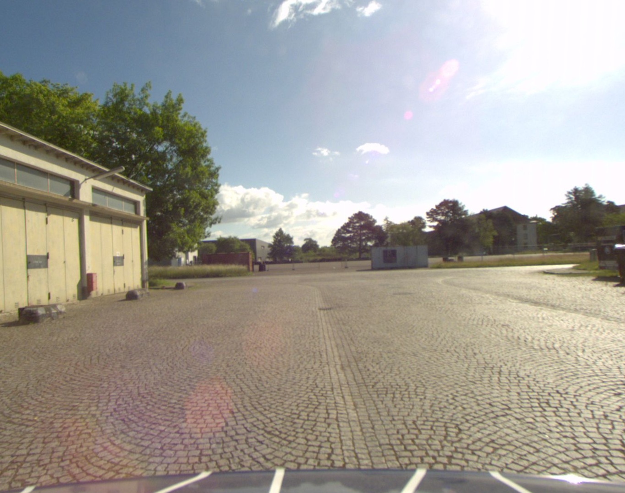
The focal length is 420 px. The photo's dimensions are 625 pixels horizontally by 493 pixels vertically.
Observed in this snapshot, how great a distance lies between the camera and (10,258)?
39.8ft

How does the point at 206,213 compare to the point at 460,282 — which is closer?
the point at 460,282

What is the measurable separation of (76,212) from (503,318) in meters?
15.4

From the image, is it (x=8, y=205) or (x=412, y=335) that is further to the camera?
(x=8, y=205)

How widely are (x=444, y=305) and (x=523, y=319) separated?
8.85 feet

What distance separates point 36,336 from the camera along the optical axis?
8.78 meters

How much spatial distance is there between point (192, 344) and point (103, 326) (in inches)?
145

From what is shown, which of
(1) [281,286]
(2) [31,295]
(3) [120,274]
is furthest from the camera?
(1) [281,286]

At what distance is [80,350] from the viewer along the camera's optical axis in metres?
7.49

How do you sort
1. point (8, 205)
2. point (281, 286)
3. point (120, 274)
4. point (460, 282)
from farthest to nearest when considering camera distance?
point (281, 286), point (460, 282), point (120, 274), point (8, 205)

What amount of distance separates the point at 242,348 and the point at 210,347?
24.0 inches

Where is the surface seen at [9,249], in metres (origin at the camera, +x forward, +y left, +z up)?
(12.17, 9.39, -0.09)

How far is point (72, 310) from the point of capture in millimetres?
13565

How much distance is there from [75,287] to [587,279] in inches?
884

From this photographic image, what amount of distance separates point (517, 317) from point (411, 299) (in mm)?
4550

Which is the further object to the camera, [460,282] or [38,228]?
[460,282]

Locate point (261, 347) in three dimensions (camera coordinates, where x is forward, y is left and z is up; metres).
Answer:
(7.73, 0.99, -1.91)

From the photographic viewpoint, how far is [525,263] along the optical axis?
44.4 m

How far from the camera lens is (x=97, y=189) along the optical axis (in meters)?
17.5

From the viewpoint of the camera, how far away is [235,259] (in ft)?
169

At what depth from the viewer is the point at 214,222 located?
30.8m

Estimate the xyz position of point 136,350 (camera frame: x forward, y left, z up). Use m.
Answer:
(7.50, 3.33, -1.95)

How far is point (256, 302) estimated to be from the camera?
15.6m
